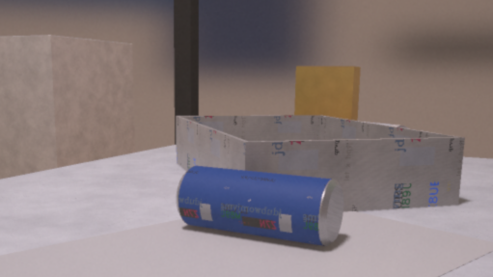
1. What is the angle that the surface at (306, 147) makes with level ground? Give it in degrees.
90°
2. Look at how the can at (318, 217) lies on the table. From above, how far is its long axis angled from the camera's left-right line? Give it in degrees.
26°
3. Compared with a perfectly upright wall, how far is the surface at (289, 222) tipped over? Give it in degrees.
12°
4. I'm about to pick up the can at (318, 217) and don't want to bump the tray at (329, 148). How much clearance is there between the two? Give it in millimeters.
16 millimetres
